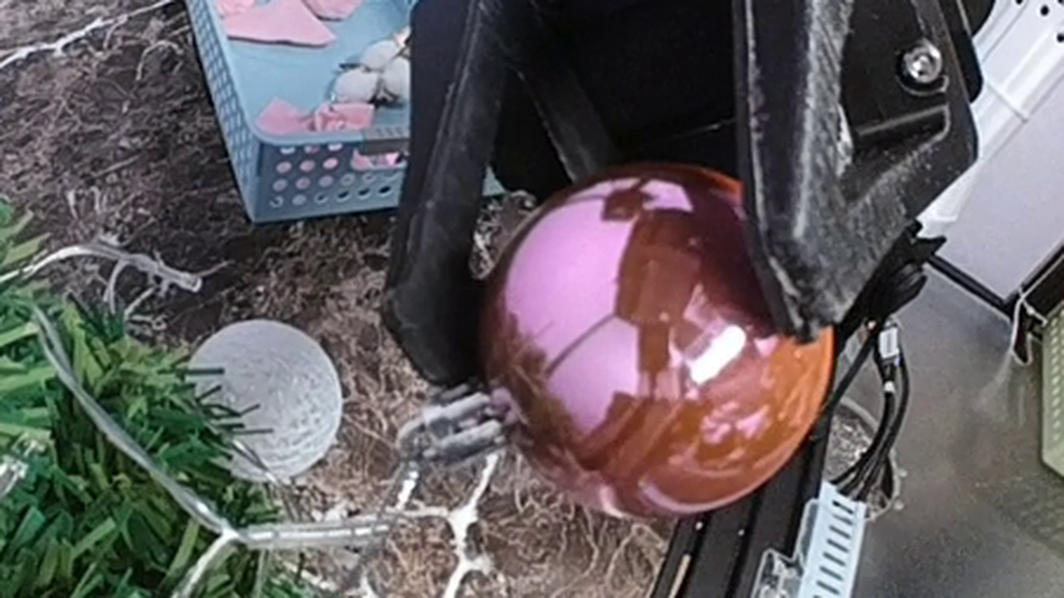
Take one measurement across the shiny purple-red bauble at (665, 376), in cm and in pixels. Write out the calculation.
Real span ≈ 4.5 cm
Opposite edges: (554, 196), (740, 496)
Apparent span = √((740 - 554)² + (496 - 196)²) = 353 px
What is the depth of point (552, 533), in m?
0.417
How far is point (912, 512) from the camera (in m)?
0.491
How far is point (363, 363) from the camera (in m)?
0.458
